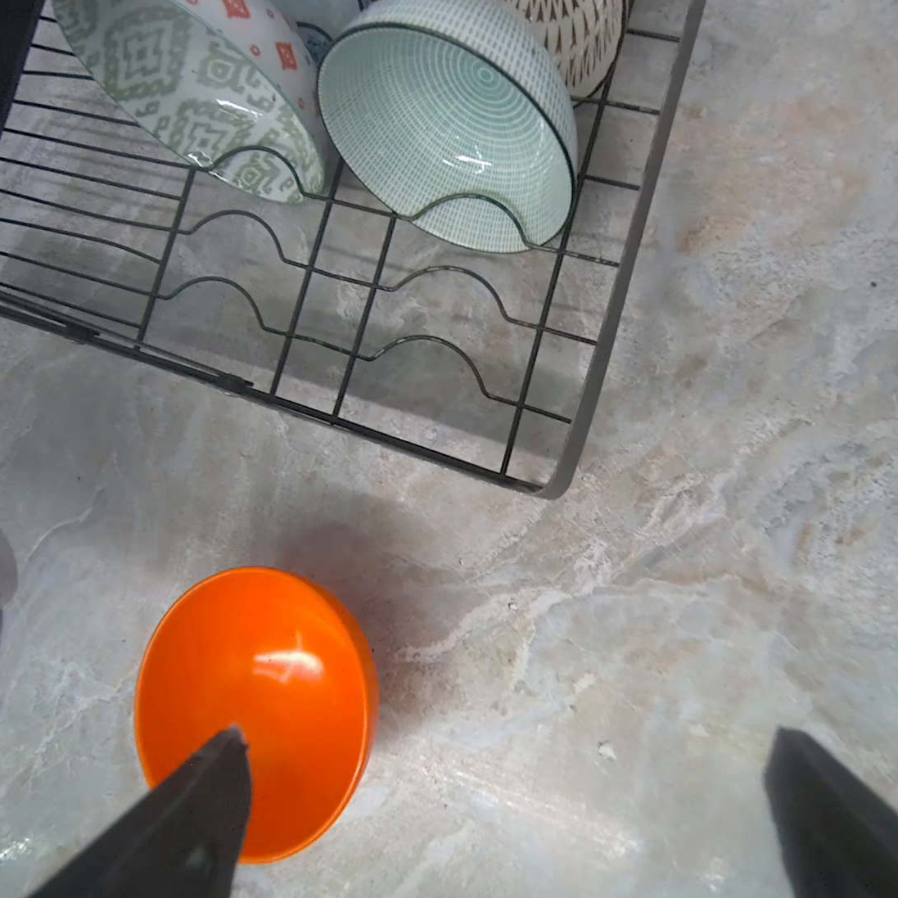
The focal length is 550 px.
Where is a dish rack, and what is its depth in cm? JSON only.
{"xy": [41, 216], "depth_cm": 35.9}
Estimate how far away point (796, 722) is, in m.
0.242
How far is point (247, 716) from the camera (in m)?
0.270
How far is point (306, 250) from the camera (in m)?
0.315
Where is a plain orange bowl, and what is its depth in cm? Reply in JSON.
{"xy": [259, 653], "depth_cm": 27.1}
